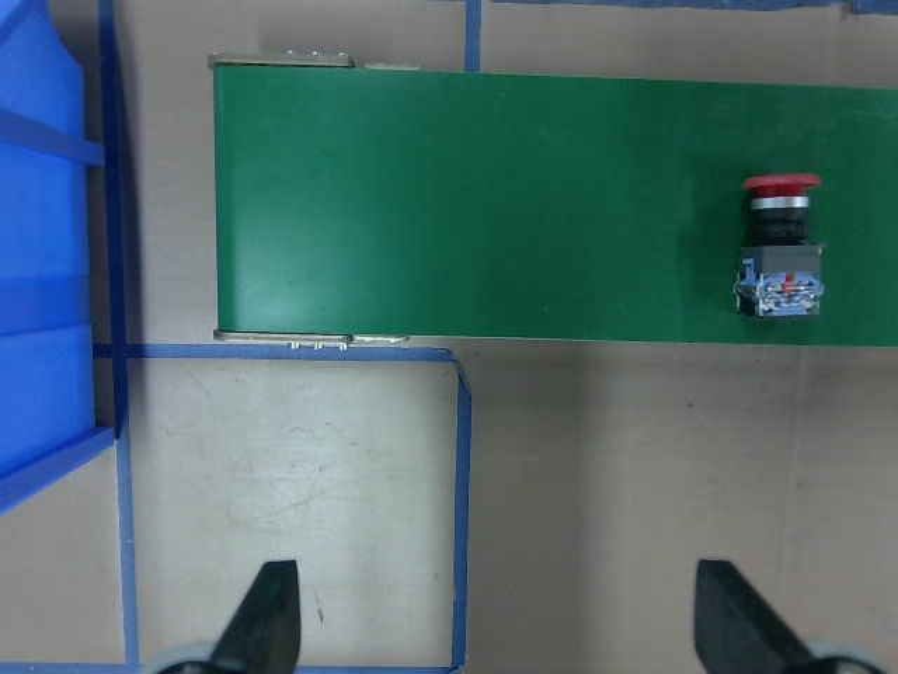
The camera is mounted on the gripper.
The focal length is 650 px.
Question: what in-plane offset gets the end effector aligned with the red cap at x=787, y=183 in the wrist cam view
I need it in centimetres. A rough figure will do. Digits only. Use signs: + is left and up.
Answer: (-18, 12)

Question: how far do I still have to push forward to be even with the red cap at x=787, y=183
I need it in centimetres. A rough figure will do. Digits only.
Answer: 23

